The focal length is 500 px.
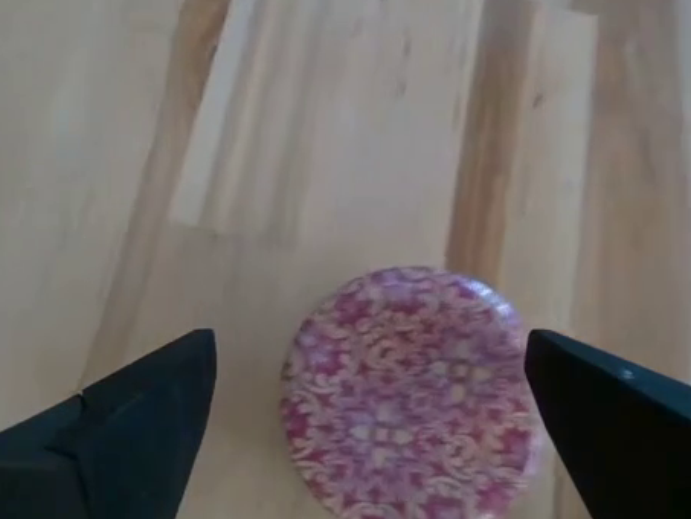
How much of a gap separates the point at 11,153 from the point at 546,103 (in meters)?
0.171

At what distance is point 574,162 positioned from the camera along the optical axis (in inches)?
6.56

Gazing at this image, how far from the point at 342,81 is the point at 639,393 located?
125mm

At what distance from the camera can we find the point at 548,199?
0.163 m

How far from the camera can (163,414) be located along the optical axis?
7.8 centimetres

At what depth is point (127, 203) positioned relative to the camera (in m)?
0.144

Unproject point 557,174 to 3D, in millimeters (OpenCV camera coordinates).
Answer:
(70, -28, 165)

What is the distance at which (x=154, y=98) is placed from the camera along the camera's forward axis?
15.2cm

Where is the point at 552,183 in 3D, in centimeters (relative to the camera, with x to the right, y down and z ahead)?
(6.8, -2.5, 16.4)

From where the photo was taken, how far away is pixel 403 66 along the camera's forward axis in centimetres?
16.6

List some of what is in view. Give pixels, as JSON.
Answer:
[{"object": "pink patterned cup", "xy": [409, 400]}]

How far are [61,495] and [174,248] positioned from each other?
0.315 feet

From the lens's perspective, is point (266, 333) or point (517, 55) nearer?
point (266, 333)

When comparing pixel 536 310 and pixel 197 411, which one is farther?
pixel 536 310

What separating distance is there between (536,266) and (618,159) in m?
0.050

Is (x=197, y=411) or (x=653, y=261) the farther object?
(x=653, y=261)

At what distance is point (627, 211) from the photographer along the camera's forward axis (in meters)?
0.165

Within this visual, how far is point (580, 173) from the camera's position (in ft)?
0.545
